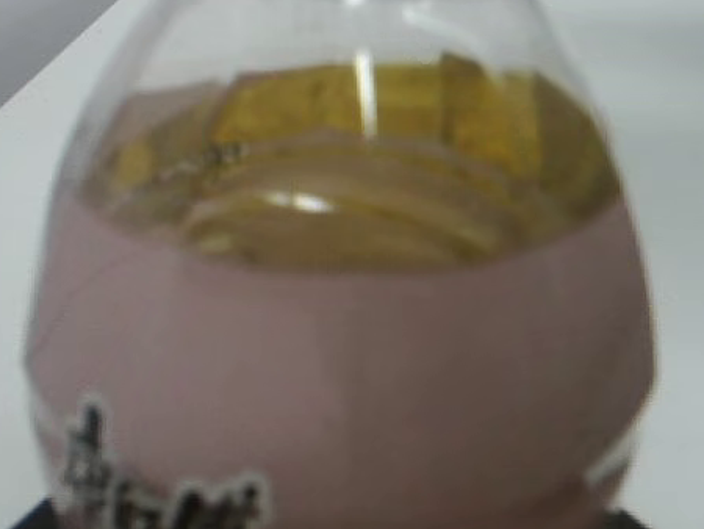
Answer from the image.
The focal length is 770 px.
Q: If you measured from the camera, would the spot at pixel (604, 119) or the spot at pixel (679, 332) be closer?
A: spot at pixel (679, 332)
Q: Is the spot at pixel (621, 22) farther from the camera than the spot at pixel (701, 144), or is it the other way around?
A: spot at pixel (621, 22)
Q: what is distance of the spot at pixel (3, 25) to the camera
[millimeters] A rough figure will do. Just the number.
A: 549
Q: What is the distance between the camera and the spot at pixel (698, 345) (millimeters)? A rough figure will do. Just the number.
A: 308
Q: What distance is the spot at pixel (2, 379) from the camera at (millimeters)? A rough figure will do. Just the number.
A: 336
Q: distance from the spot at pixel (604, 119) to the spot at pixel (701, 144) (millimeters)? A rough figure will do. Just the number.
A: 47
